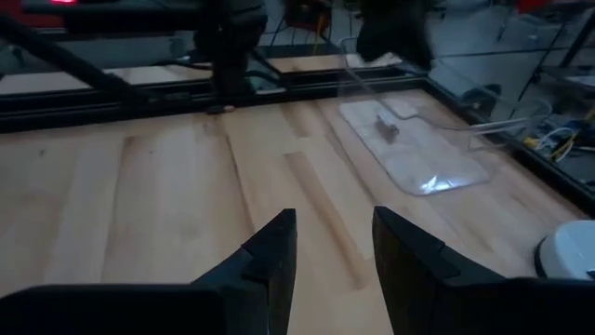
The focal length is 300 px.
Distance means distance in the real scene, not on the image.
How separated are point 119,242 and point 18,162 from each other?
196 mm

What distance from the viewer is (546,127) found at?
206.5 cm

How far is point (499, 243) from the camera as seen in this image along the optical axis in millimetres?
319

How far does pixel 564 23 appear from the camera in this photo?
304.1cm

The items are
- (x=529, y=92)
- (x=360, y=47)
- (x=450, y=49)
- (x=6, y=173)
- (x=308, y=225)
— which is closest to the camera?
(x=360, y=47)

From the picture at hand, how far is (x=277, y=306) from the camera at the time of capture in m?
0.070

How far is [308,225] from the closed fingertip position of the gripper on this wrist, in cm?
21.4

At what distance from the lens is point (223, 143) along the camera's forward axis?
0.412 metres

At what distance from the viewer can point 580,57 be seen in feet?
9.148

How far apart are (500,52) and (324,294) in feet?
12.753

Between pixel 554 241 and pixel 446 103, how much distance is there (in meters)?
0.309

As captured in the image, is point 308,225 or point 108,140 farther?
point 108,140

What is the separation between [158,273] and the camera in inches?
10.51

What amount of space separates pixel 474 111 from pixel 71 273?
0.571 m

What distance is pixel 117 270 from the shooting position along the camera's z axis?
0.266m

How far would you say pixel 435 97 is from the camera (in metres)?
0.556

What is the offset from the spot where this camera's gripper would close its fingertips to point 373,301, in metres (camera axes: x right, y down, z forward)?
(0.054, 0.097, 0.152)

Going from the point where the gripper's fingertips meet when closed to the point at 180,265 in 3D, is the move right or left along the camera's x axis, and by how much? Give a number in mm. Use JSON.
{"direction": "left", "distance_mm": 118}

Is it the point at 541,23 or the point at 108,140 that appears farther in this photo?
the point at 541,23

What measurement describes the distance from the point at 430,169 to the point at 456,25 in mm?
4098

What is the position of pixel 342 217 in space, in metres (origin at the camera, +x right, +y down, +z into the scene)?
(0.047, 0.053, 0.330)

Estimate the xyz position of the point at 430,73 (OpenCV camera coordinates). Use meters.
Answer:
(0.257, -0.186, 0.587)

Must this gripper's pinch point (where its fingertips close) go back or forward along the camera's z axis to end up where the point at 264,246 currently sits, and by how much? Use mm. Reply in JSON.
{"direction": "back", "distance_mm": 34}

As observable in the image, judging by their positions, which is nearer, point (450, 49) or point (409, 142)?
point (409, 142)

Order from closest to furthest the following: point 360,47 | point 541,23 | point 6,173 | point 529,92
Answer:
point 360,47
point 6,173
point 529,92
point 541,23

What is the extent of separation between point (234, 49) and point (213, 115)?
0.102 meters

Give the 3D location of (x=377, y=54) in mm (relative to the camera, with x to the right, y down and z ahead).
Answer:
(75, -109, 289)
